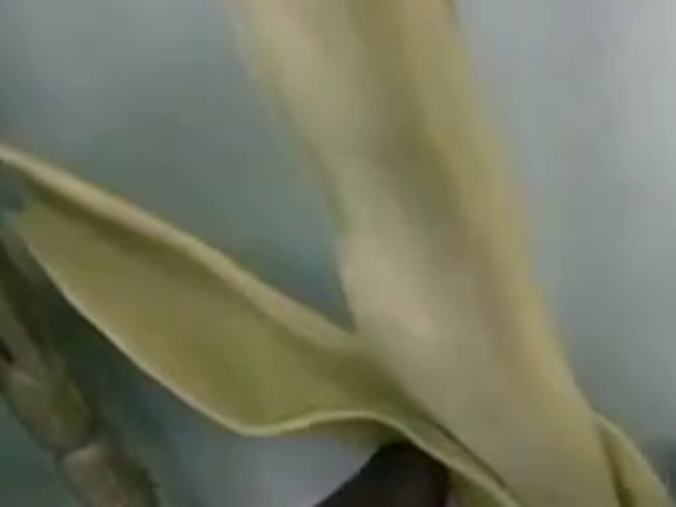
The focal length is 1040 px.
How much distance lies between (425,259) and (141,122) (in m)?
0.029

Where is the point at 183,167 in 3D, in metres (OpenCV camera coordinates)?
(-0.014, -0.008, 0.096)

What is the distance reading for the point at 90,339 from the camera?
0.323 ft

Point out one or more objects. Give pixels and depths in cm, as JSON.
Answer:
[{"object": "pale green leaf", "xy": [403, 202], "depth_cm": 8.4}]

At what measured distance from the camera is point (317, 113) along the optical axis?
83 millimetres

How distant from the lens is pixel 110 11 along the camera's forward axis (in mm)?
92

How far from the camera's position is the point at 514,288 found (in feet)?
0.288

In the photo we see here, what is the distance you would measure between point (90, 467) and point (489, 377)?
3.8 cm

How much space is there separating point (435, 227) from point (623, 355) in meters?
0.029

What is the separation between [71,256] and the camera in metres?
0.092

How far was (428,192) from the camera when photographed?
0.084 meters

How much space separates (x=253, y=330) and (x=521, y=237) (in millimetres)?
25

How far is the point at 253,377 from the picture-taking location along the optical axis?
9.5 centimetres

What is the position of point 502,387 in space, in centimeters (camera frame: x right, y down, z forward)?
(1.5, 1.2, 8.9)

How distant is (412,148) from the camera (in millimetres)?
83
